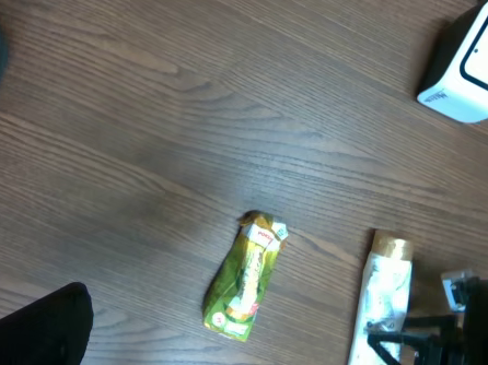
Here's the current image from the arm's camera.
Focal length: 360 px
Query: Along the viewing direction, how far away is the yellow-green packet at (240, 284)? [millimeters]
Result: 379
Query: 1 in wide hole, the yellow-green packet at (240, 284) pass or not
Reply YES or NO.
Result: NO
